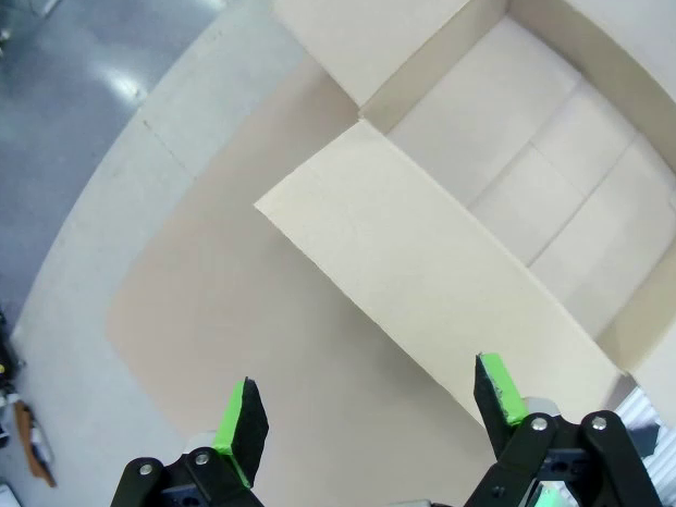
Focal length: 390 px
From the camera, how far is the point at (x=379, y=90)?
Answer:
33cm.
Next: the point at (x=87, y=215) or the point at (x=467, y=286), which is closer to the camera?
Answer:
The point at (x=467, y=286).
Does the point at (x=243, y=250) or the point at (x=38, y=453) sit farther from the camera?
Answer:
The point at (x=38, y=453).
Say the depth of the point at (x=52, y=84).
Answer:
174cm.
How much distance separates the camera from the point at (x=100, y=74)?
Answer:
164cm.
